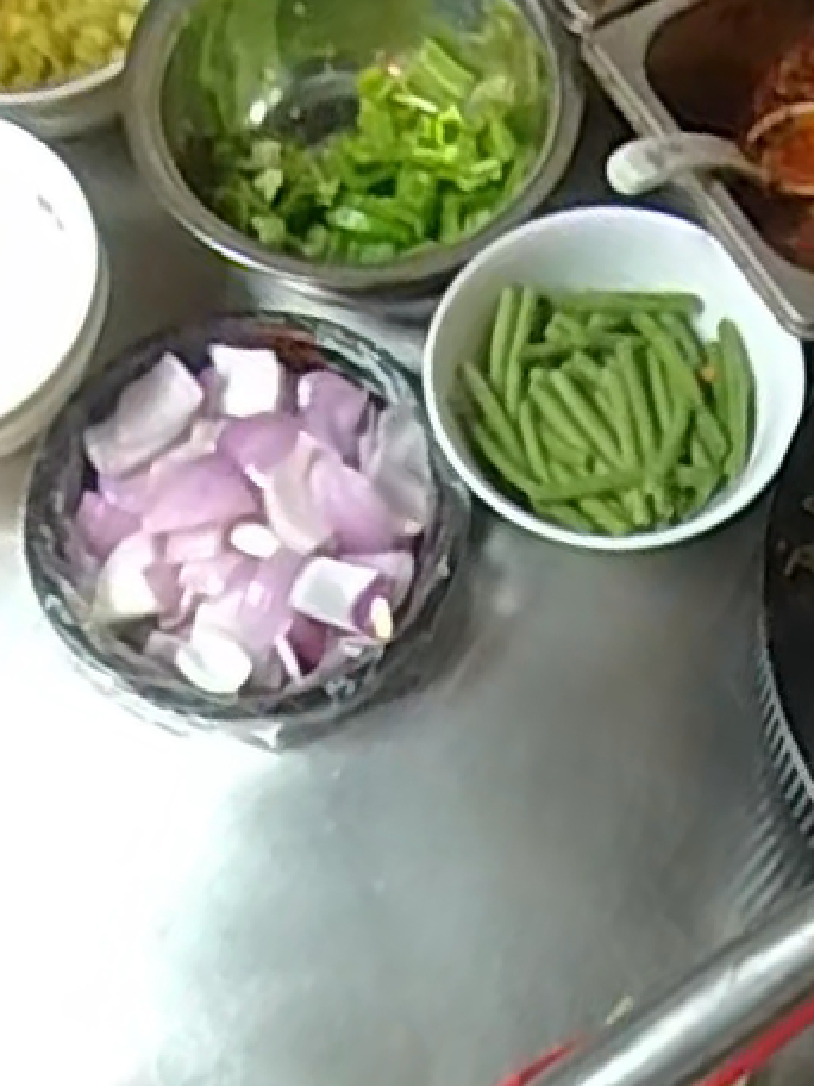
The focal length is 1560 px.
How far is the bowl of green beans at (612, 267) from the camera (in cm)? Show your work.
Endpoints: (421, 378), (806, 378)
Actual span ≈ 15.2 cm
Span in pixels = 806 - 421 = 385 px
Distance from the camera = focal length × actual span / span in pixels = 1560 × 15.2 / 385 = 61.6 cm
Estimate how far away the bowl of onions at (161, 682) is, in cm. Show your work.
Endpoints: (21, 530), (472, 530)
Actual span ≈ 18.2 cm
Span in pixels = 472 - 21 = 451 px
Distance from the camera = focal length × actual span / span in pixels = 1560 × 18.2 / 451 = 63.0 cm
